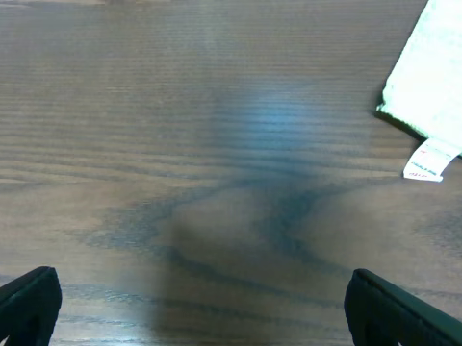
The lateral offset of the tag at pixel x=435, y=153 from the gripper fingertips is 16.3 centimetres right.
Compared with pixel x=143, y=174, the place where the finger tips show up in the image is lower.
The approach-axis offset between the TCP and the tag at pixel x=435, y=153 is 12.7 centimetres.
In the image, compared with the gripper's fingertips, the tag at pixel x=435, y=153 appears higher.
